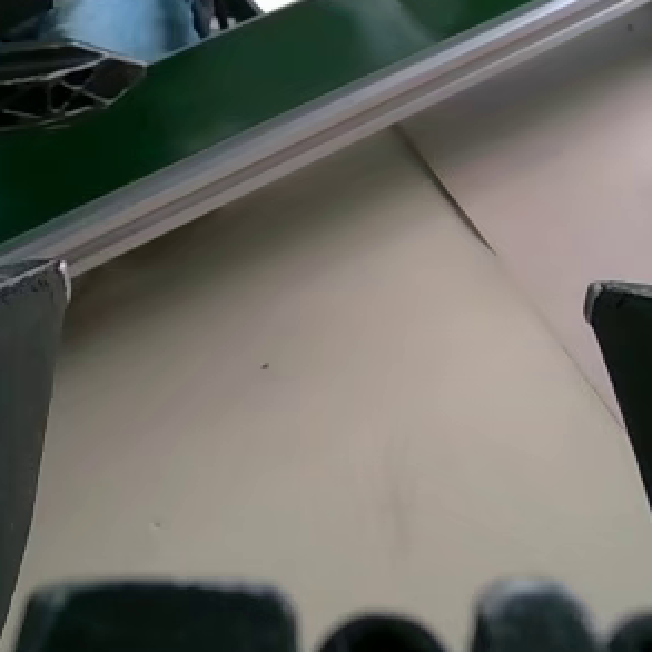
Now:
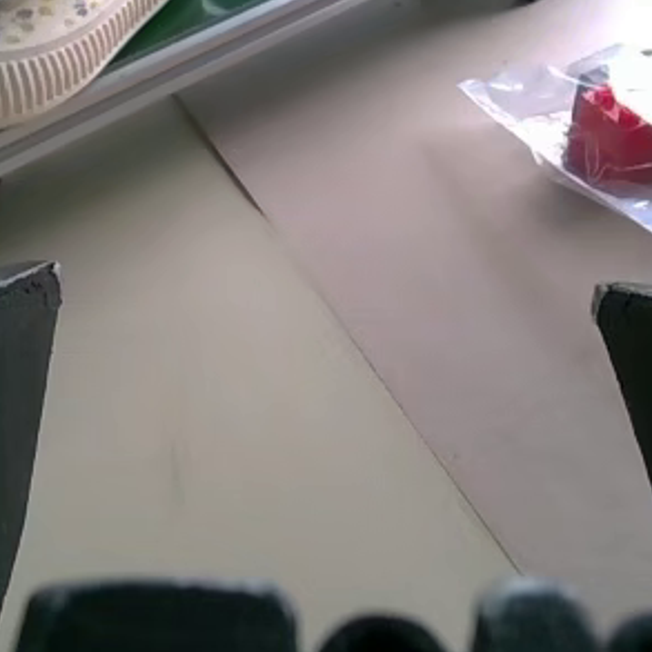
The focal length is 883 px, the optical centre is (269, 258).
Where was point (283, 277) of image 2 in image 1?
[514, 315]
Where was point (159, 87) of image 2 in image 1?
[385, 115]
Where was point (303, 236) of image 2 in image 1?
[534, 272]
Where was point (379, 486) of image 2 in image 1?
[631, 552]
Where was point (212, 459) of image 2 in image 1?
[443, 507]
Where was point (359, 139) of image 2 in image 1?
[592, 169]
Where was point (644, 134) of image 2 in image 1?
out of view
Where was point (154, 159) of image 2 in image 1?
[373, 187]
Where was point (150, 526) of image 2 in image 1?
[378, 573]
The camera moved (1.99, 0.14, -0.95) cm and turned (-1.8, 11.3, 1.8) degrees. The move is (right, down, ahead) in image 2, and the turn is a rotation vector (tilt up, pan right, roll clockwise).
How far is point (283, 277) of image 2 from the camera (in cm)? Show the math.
Match in image 1: (514, 315)
Lens distortion: small
With the camera's turn undone = (514, 315) rotated by (1.8, -11.3, -1.8) degrees = (335, 281)
Shift in x = 335 - 283 = 52 px
Pixels from centre = 335 - 269 = 66 px
Depth = (focal length · move right - pixels from centre · move ahead) / shift = (883 · 1.99 - 66 · (-0.95)) / 52 = (1757.17 - (-62.7)) / 52 = 1819.87 / 52 = 35.0 cm
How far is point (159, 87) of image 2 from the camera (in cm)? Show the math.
Match in image 1: (385, 115)
Lens distortion: small
With the camera's turn undone = (385, 115) rotated by (1.8, -11.3, -1.8) degrees = (205, 86)
Shift in x = 205 - 159 = 46 px
Pixels from centre = 205 - 269 = -64 px
Depth = (focal length · move right - pixels from centre · move ahead) / shift = (883 · 1.99 - (-64) · (-0.95)) / 46 = (1757.17 - 60.8) / 46 = 1696.37 / 46 = 36.9 cm
